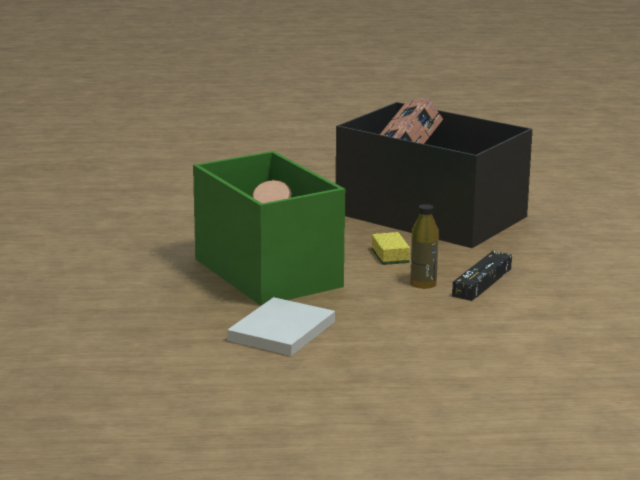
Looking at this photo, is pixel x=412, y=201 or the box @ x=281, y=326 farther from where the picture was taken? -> Pixel x=412, y=201
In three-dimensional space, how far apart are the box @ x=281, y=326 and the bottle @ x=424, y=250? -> 1.3 feet
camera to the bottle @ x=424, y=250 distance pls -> 10.2 feet
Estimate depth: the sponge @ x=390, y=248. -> 10.7 feet
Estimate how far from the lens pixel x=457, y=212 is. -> 11.0 feet
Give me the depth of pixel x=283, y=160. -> 10.7 feet
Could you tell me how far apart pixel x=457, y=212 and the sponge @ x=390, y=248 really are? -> 0.7 feet
